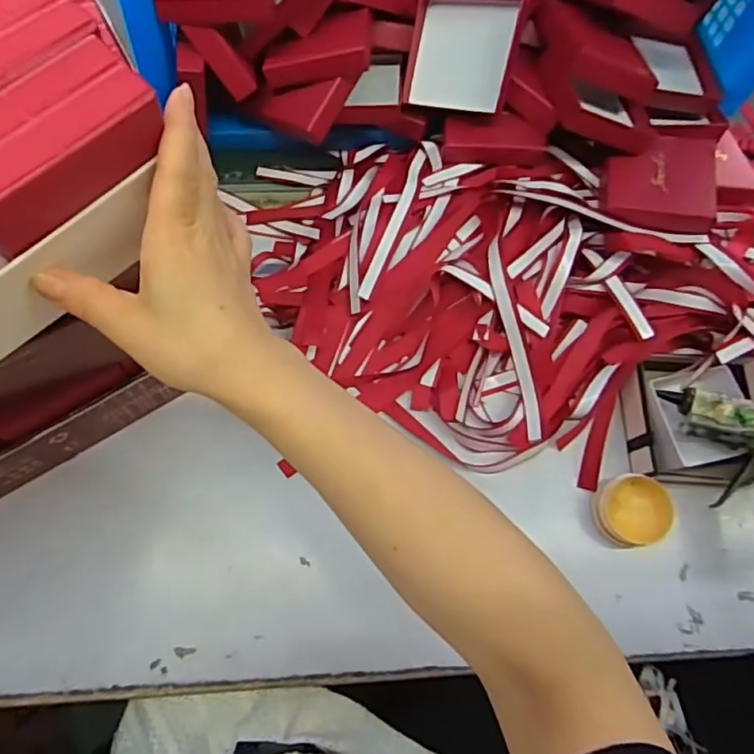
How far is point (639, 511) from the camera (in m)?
0.449
